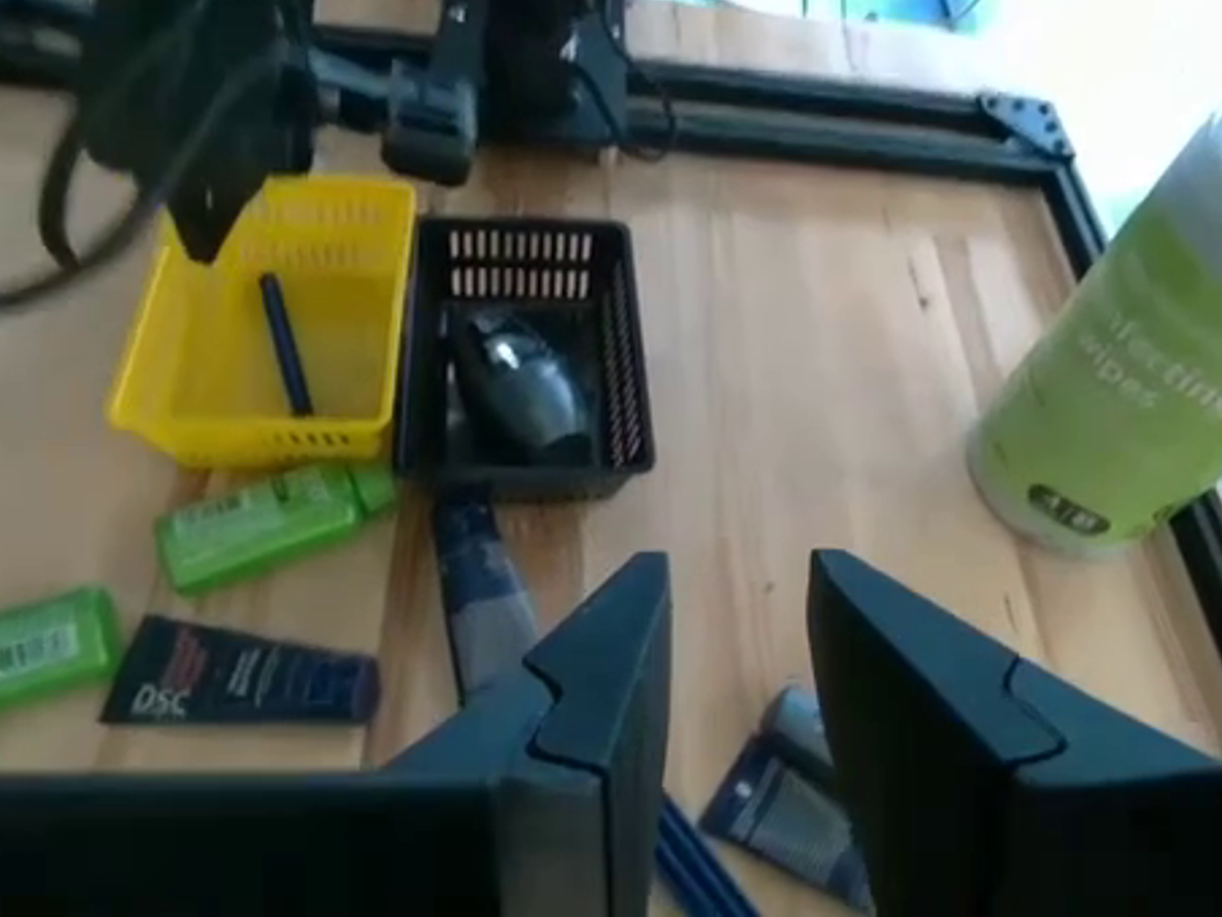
<question>Length of the black packet at <204, 674>? Round it. Tell me briefly.</question>
<answer>Lengthwise, the black packet at <204, 674> comes in at around 4 inches.</answer>
